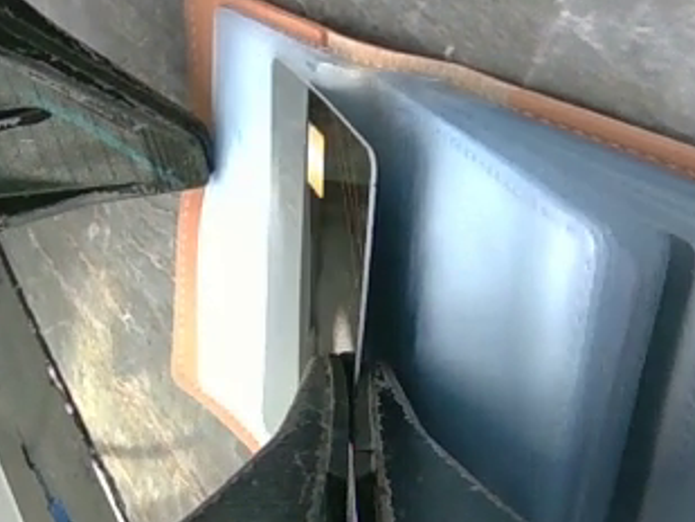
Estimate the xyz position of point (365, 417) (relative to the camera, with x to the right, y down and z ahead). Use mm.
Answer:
(2, 20, 114)

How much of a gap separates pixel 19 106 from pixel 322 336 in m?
0.08

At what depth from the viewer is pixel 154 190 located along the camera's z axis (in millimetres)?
200

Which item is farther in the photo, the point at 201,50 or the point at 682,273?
the point at 201,50

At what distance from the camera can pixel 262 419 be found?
0.20 metres

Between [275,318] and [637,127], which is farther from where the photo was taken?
[275,318]

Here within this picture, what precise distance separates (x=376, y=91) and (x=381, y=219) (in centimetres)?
2.0

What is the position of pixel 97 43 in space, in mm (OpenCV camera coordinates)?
(-71, -62, 253)

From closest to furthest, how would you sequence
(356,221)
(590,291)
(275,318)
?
1. (590,291)
2. (356,221)
3. (275,318)

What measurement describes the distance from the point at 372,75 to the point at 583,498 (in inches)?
2.81

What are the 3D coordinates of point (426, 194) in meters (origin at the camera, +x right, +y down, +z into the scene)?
(0.011, -0.010, 0.128)

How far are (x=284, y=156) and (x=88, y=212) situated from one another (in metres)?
0.14

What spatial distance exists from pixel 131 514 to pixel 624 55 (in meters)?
0.25

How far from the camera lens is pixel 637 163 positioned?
0.361 ft

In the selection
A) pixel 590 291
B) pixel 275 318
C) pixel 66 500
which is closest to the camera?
pixel 590 291

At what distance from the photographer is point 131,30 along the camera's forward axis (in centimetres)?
23.4

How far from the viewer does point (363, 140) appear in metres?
0.14

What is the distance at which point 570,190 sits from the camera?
0.11m

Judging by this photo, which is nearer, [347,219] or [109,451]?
[347,219]

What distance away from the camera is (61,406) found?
1.139ft

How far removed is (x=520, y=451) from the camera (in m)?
0.11

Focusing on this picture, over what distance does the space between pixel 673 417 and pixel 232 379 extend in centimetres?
12.3

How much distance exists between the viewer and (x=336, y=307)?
0.15 m
